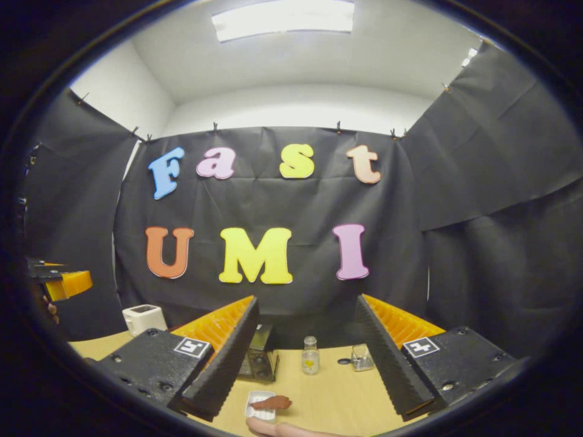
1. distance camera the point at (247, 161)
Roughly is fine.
Approximately 107 centimeters.
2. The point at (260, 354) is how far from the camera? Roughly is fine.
Approximately 41 centimeters.
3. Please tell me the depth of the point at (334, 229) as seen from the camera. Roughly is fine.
Approximately 94 centimeters.
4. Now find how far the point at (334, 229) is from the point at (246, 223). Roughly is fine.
Approximately 44 centimeters.
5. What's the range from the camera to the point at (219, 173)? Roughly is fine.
Approximately 102 centimeters.
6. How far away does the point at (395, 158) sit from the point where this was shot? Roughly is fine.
Approximately 106 centimeters.
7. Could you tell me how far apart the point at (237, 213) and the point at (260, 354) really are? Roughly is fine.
Approximately 75 centimeters.
